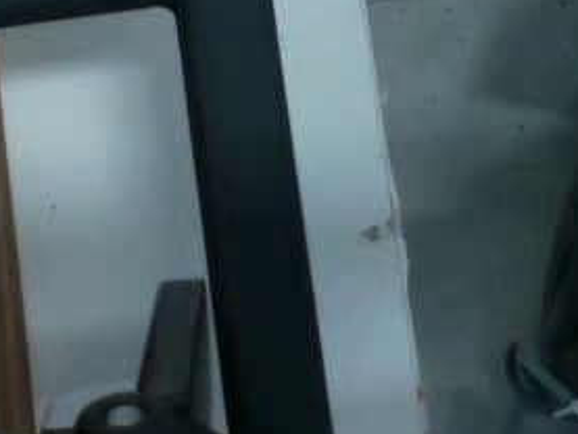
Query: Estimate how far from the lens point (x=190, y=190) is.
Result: Roughly 0.252 m from the viewpoint.
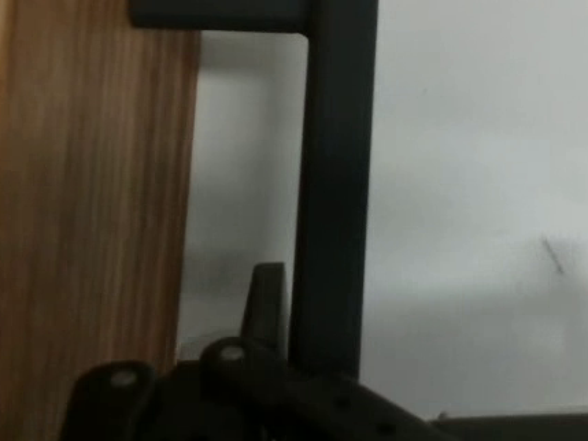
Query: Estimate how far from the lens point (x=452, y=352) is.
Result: Roughly 0.224 m from the viewpoint.
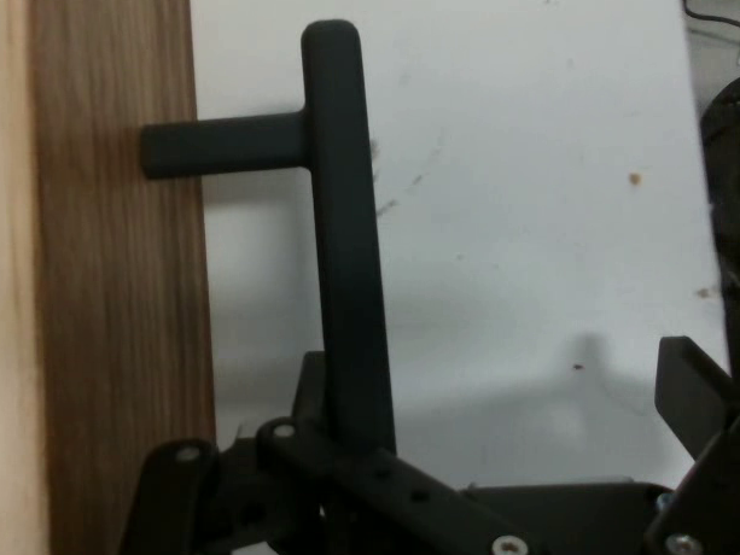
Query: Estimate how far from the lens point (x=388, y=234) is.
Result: Roughly 0.239 m from the viewpoint.
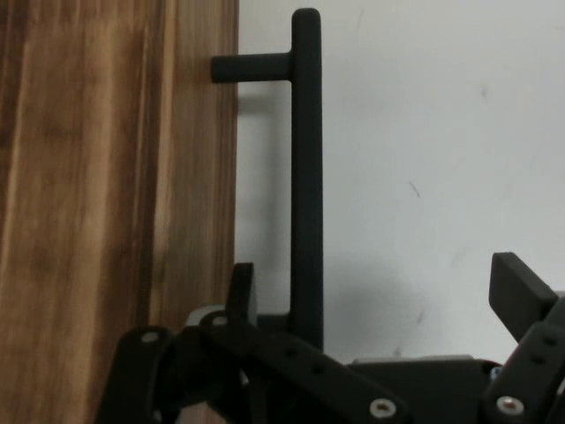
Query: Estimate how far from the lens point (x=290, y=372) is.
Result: Roughly 0.108 m from the viewpoint.
